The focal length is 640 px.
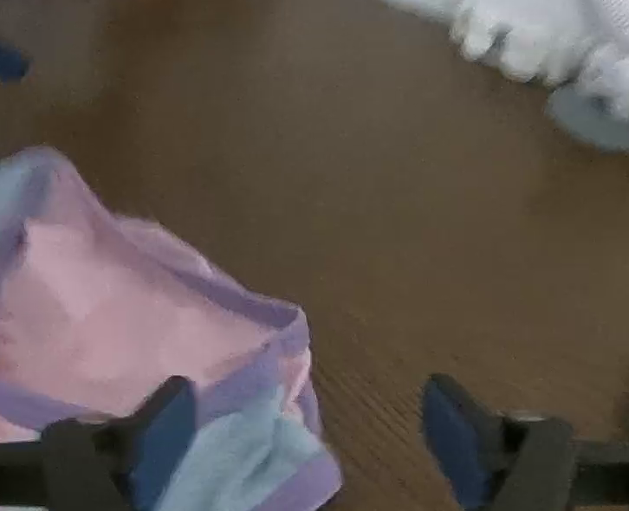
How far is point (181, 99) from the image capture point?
39.5cm

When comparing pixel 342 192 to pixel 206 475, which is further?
pixel 342 192

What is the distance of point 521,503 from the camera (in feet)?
0.232

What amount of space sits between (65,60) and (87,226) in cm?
22.0

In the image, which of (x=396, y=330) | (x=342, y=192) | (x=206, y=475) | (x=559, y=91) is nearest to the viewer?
(x=206, y=475)

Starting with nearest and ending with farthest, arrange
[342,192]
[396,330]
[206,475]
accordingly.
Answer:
[206,475], [396,330], [342,192]

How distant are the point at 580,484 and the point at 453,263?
0.675 ft

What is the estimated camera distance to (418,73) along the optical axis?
1.420ft

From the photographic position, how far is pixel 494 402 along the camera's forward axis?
0.746 ft

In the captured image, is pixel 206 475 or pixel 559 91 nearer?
pixel 206 475

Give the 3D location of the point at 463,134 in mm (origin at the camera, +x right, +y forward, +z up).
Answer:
(88, 372, 71)

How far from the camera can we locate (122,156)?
13.55 inches

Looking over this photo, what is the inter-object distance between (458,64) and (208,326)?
29.6cm

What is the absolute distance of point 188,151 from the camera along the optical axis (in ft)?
1.142

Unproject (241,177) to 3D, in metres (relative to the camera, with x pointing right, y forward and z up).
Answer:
(-0.038, 0.332, 0.040)

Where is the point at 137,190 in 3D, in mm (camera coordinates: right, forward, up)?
(-90, 320, 33)

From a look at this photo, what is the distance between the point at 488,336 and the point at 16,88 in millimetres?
352

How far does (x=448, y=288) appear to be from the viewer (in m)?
0.274

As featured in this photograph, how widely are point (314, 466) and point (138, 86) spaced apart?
301mm

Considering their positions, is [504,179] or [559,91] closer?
[504,179]

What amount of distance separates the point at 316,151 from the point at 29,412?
208 millimetres

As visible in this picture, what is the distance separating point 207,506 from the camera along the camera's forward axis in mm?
192

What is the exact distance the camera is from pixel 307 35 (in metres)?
0.477
